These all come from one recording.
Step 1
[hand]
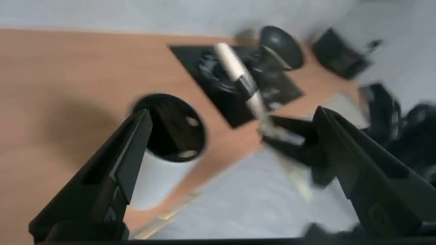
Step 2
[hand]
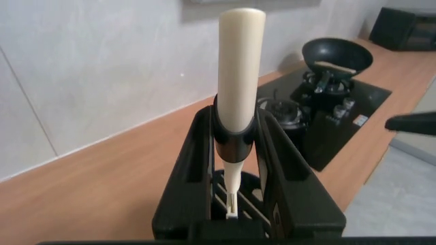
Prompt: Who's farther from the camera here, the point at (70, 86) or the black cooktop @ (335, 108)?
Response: the black cooktop @ (335, 108)

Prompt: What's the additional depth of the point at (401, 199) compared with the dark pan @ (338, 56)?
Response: 0.424 m

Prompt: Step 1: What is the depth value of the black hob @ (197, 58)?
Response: 0.821 m

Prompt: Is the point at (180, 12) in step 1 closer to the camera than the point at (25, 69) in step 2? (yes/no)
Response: no

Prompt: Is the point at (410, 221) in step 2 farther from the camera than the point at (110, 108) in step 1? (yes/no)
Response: yes

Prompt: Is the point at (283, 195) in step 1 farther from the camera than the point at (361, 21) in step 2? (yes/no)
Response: yes

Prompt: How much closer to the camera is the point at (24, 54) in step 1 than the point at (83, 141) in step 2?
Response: 0.120 m

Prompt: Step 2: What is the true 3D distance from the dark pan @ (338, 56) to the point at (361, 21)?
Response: 0.793 m

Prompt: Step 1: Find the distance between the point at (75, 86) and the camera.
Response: 0.491 m

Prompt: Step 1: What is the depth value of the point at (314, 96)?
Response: 1.220 m

